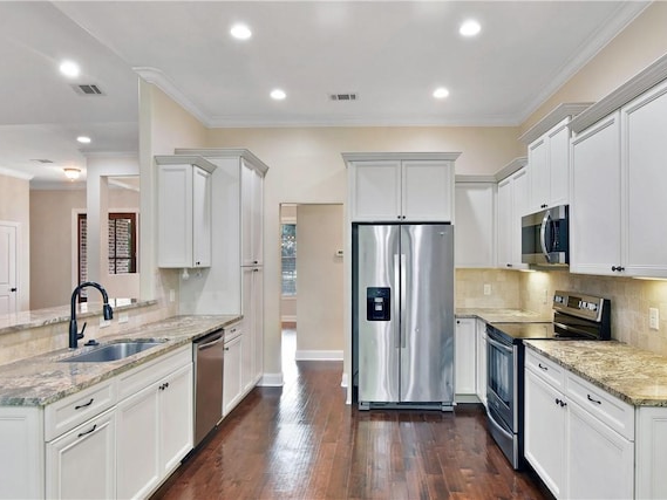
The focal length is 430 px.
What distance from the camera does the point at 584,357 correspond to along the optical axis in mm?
2379

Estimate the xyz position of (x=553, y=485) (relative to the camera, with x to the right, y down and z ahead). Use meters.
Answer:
(1.26, 1.34, 2.45)

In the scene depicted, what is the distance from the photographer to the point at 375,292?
167 inches

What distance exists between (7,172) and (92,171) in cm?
191

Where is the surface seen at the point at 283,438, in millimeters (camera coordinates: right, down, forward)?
(-421, 1576, 3598)

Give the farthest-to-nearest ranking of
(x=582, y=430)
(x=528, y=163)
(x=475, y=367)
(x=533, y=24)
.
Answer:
(x=475, y=367) > (x=528, y=163) > (x=533, y=24) > (x=582, y=430)

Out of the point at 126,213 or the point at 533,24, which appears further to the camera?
the point at 126,213

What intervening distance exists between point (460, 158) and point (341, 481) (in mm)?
3702

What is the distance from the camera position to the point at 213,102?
15.1 ft

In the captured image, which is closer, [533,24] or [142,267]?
[533,24]

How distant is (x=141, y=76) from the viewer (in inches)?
148

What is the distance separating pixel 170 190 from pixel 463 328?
3.11 meters

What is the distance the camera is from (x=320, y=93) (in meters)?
4.33

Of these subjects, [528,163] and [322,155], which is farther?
[322,155]

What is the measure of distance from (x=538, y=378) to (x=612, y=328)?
2.31ft

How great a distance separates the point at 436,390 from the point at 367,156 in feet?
7.95

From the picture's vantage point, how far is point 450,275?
421cm

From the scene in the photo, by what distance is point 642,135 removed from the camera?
2105mm

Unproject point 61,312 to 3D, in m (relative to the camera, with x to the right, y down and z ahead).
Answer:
(-1.80, 0.41, 2.86)

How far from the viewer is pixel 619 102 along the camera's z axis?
2.27 metres

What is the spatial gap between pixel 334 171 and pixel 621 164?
333 centimetres

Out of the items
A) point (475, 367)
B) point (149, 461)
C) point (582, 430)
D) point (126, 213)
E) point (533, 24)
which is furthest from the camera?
point (126, 213)

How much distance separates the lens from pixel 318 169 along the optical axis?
520cm
